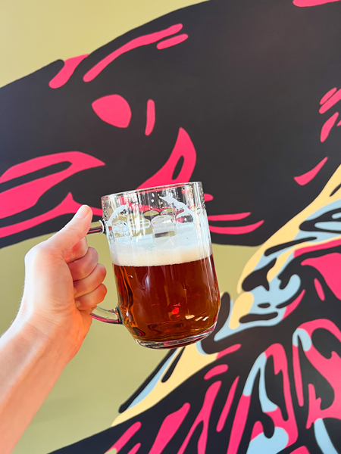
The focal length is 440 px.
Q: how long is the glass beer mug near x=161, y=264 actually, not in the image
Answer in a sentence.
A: Along its longest axis, the glass beer mug near x=161, y=264 measures 140 mm.
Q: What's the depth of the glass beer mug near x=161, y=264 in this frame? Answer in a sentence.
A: The glass beer mug near x=161, y=264 is at a depth of 377 mm.
